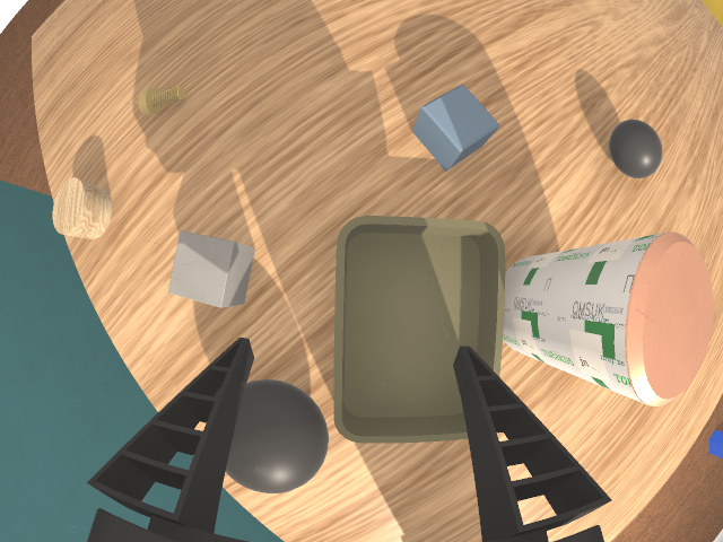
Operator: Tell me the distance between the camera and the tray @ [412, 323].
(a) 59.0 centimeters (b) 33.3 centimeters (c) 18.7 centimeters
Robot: c
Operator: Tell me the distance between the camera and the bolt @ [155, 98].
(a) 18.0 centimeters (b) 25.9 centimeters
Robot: a
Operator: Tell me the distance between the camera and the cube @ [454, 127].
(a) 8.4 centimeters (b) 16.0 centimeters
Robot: b
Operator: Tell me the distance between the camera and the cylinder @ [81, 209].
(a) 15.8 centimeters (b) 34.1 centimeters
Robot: a
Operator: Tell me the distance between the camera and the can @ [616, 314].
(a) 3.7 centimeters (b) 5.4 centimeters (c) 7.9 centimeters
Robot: c
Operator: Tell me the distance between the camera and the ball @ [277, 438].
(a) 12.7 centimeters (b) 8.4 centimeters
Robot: a
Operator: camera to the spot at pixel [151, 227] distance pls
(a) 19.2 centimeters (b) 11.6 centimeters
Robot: a
